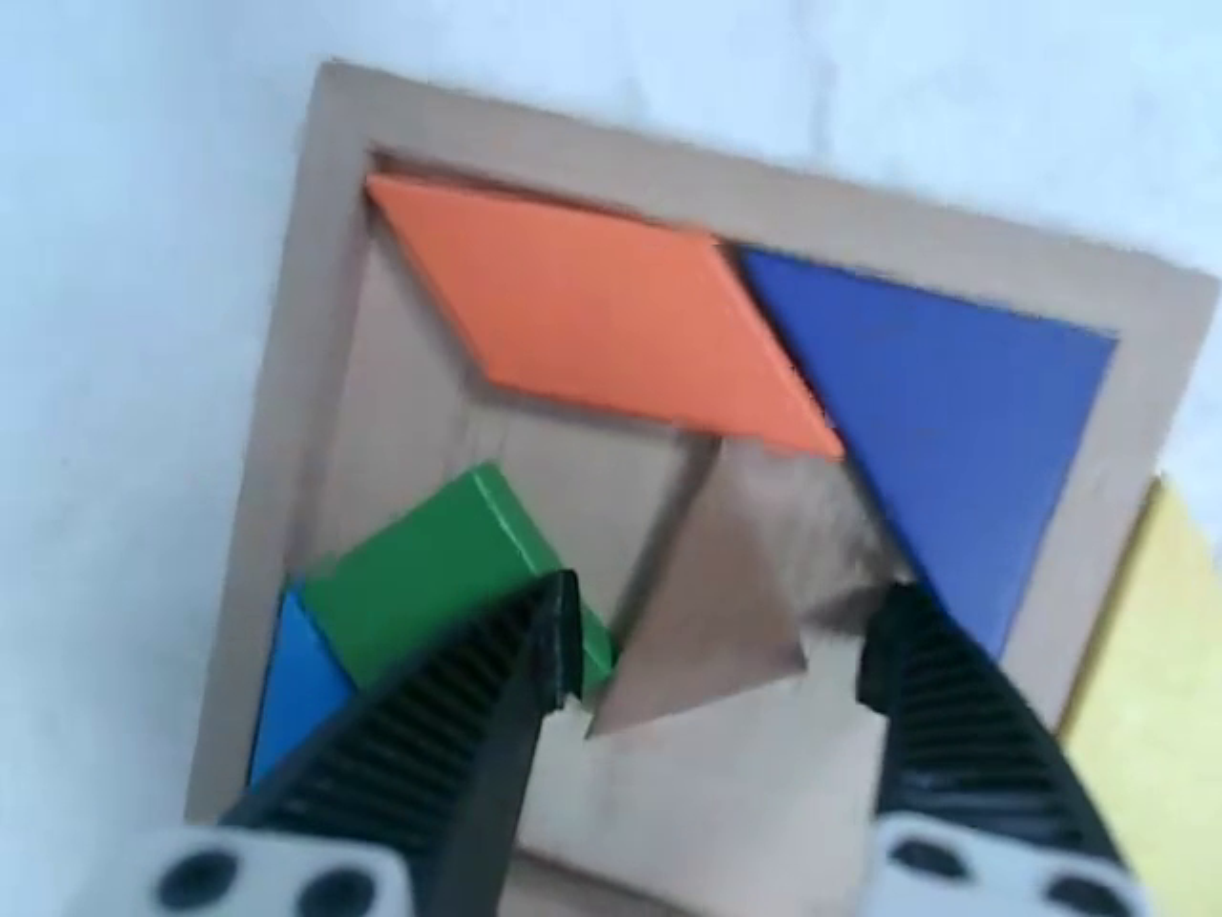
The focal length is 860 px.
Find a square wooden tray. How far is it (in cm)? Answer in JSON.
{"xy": [289, 383], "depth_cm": 13.0}
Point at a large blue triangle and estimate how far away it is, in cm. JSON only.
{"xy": [946, 430], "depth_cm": 11.4}
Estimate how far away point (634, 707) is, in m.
0.13
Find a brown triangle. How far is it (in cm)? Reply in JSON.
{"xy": [716, 575], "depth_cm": 12.4}
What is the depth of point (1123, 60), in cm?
10.3
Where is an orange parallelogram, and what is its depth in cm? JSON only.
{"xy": [602, 316], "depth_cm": 11.8}
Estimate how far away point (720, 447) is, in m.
0.12
